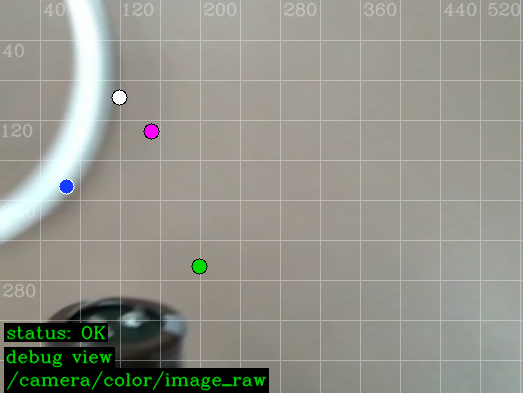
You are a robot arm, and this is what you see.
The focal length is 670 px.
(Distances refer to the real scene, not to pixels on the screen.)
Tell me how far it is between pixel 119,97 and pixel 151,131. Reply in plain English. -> The distance is about 21 mm.
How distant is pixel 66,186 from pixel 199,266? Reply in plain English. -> Around 70 mm, point to point.
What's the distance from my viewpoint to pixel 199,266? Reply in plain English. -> The camera is 301 mm from pixel 199,266.
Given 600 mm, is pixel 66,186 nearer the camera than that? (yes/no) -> yes
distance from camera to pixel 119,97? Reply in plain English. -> 290 mm from the camera.
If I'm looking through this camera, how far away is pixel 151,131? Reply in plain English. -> Looks like 292 mm.
